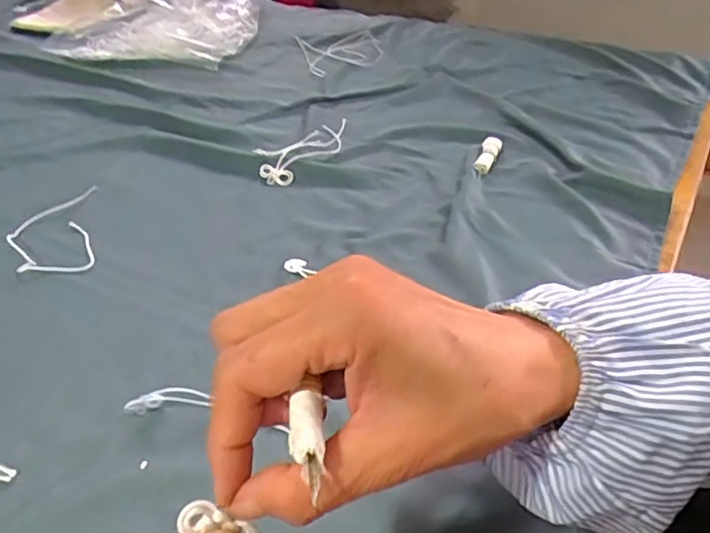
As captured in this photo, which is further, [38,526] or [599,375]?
[38,526]

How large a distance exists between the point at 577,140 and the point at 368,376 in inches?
22.19

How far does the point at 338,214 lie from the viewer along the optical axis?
593 mm

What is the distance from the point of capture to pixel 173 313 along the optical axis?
1.625ft

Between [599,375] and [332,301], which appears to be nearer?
[332,301]

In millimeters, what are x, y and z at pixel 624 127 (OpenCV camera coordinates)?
(313, -162, 722)

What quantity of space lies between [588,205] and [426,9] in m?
1.530

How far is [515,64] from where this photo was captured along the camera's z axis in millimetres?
875

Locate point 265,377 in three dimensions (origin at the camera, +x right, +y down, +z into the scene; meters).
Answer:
(-0.029, 0.036, 0.203)

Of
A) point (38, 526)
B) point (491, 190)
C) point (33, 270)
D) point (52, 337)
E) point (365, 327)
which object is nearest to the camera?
point (365, 327)

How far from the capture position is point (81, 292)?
51.1 cm

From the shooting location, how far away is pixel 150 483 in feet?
1.157

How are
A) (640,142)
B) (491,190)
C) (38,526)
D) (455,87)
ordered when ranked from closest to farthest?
(38,526), (491,190), (640,142), (455,87)

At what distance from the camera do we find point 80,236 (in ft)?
1.859

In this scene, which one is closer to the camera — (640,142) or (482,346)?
(482,346)

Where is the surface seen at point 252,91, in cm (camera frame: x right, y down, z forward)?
(-13.6, -23.3, 82.5)

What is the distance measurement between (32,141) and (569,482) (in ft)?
2.287

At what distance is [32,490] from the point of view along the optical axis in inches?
14.11

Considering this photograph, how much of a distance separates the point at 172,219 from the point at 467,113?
38.9 cm

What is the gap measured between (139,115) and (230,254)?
0.311 meters

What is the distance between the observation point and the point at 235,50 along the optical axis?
91.4cm

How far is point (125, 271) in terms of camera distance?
1.746 feet

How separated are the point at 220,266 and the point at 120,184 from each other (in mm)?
176
